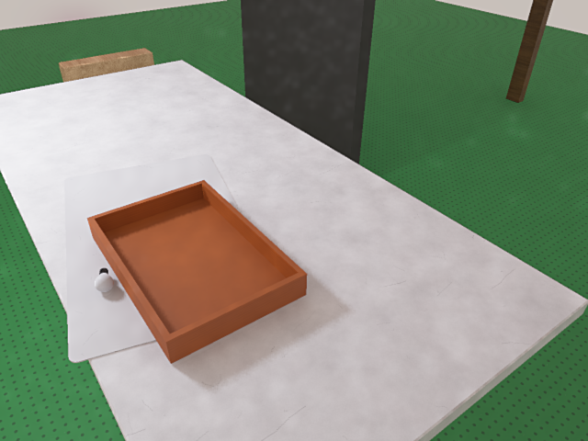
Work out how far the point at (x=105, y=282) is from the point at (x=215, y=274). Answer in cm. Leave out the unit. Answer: 14.7
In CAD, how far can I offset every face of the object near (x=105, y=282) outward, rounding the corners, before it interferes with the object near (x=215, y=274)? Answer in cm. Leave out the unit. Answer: 0.8
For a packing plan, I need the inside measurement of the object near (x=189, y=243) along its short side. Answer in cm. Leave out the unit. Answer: 18.2
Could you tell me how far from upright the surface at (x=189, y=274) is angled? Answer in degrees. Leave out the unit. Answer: 90
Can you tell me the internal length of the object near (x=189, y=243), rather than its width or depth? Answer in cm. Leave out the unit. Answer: 27.9
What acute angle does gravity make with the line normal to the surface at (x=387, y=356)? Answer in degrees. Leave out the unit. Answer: 0
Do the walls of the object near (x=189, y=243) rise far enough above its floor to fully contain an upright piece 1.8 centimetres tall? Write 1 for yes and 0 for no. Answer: 1
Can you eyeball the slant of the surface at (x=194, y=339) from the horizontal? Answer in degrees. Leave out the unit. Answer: 90
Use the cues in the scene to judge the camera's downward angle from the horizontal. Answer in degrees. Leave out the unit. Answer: 36
